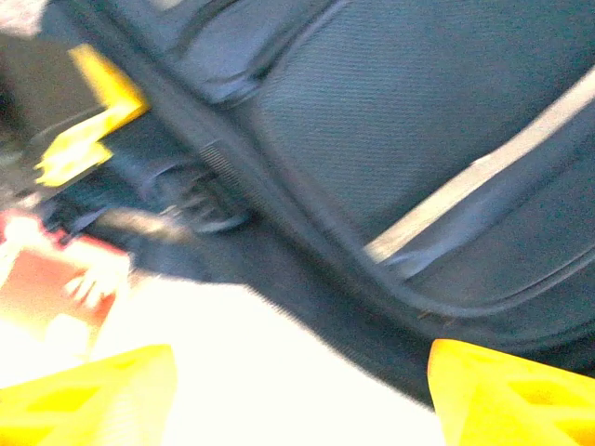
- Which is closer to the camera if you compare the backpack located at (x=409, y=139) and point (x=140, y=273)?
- That would be the backpack located at (x=409, y=139).
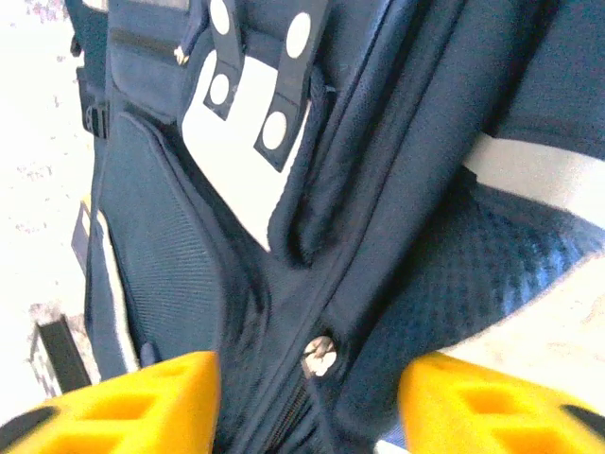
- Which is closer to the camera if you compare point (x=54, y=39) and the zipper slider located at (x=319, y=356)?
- That would be the zipper slider located at (x=319, y=356).
